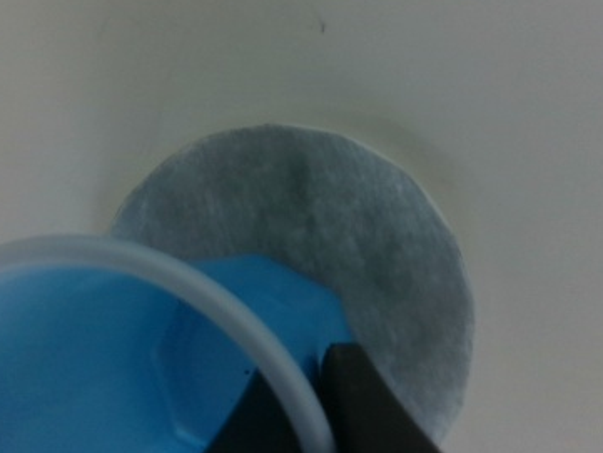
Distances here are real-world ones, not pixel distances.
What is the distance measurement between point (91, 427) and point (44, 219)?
0.049 metres

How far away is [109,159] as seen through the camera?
17.0 cm

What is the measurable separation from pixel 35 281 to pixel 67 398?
0.030 meters

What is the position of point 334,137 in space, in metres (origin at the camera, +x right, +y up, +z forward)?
(0.007, 0.019, 0.160)

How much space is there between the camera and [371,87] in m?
0.162

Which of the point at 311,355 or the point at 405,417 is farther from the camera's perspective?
the point at 311,355

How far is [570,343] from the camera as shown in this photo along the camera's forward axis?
16.4 centimetres

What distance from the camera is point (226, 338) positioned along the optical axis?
0.166 m

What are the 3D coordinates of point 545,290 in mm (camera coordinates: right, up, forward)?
(51, -13, 164)

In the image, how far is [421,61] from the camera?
0.529ft

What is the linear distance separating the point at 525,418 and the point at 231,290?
6.9cm

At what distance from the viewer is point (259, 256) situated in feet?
0.534

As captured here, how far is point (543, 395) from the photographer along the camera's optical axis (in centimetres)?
16.6

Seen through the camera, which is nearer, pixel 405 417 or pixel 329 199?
pixel 405 417

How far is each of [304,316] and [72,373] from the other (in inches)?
2.00

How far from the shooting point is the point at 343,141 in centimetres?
16.0

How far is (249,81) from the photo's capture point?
0.165 meters

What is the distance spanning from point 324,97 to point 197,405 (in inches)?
2.90

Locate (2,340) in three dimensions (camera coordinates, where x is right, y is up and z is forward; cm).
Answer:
(-6.3, -2.4, 15.6)

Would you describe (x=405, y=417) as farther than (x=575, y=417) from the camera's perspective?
No

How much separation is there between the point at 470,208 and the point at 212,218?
0.180 feet
